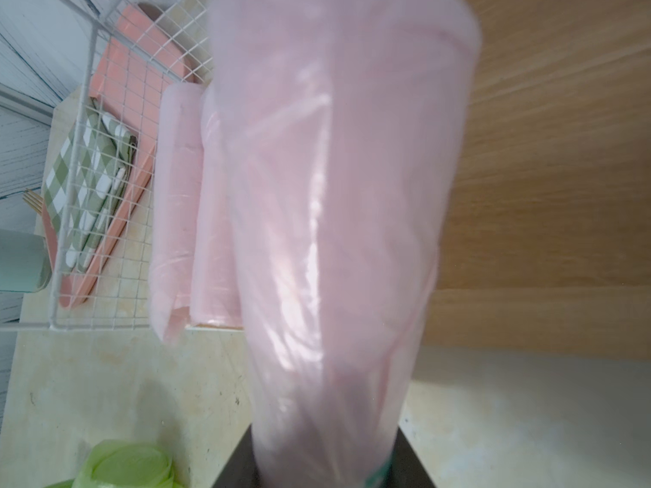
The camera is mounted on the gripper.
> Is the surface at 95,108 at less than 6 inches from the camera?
no
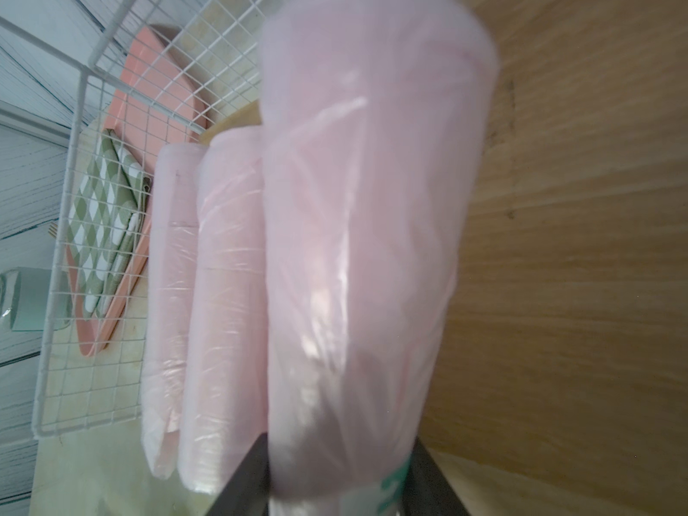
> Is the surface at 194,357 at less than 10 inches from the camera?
yes
